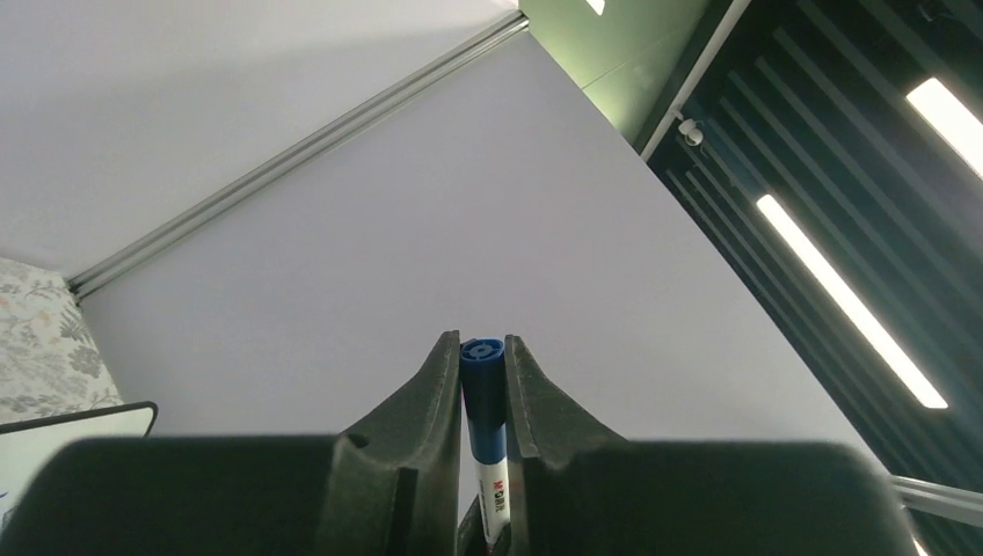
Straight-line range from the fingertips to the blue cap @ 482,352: 23 millimetres.
